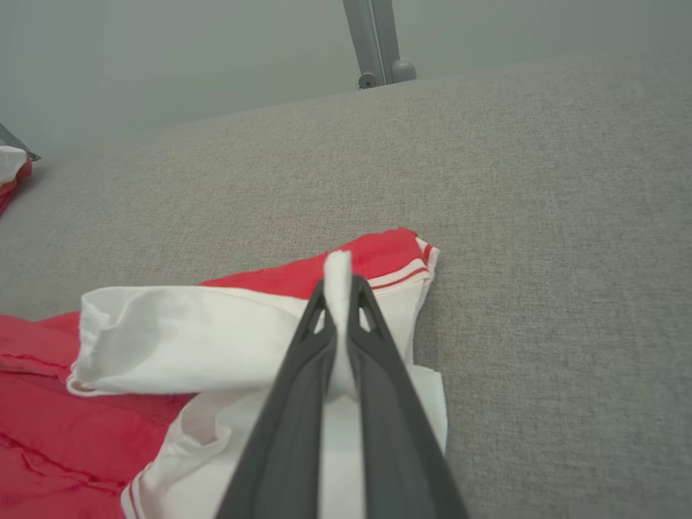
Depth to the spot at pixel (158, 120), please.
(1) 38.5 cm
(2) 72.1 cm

(2)

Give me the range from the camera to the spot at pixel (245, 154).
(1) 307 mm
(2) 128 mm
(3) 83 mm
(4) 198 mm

(1)

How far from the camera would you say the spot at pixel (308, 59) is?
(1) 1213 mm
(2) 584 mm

(2)

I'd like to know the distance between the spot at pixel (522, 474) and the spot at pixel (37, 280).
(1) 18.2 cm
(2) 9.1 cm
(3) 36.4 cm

(3)

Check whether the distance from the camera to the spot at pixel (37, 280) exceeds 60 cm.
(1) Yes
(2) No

(2)

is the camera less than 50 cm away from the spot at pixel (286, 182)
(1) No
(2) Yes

(2)

